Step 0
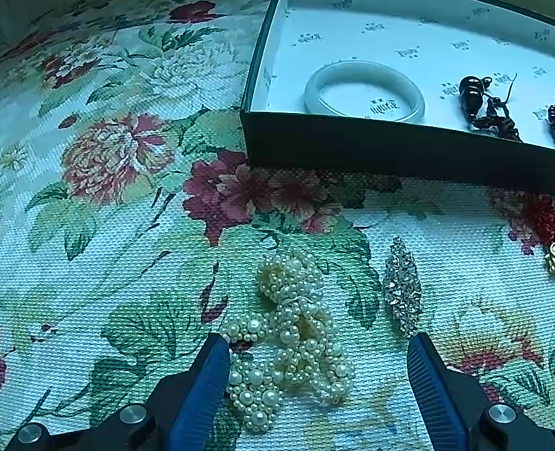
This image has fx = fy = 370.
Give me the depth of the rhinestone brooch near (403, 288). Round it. 13 centimetres
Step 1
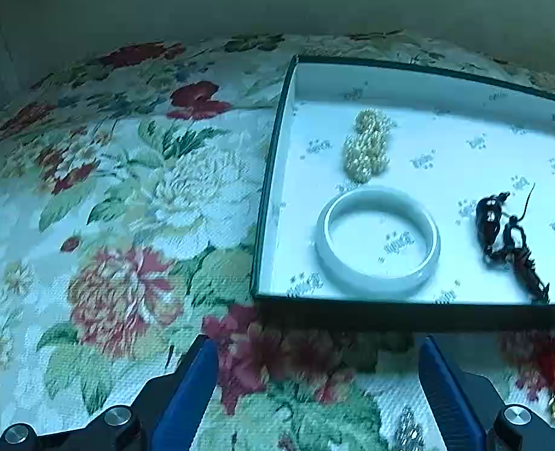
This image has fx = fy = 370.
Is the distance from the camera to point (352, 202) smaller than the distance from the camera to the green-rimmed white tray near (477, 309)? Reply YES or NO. NO
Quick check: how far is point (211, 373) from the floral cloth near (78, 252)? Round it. 15 centimetres
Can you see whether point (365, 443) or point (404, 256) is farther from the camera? point (404, 256)
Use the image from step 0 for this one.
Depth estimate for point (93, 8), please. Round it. 37 centimetres
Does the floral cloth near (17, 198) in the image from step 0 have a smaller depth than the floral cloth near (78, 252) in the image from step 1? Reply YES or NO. YES
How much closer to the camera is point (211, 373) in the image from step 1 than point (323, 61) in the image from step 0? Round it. 12 centimetres
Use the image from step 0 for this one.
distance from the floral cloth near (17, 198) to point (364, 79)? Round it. 22 centimetres
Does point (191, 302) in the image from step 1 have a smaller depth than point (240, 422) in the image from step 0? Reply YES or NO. NO
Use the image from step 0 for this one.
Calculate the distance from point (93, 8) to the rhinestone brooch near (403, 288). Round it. 47 centimetres
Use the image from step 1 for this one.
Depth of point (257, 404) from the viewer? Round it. 15 centimetres
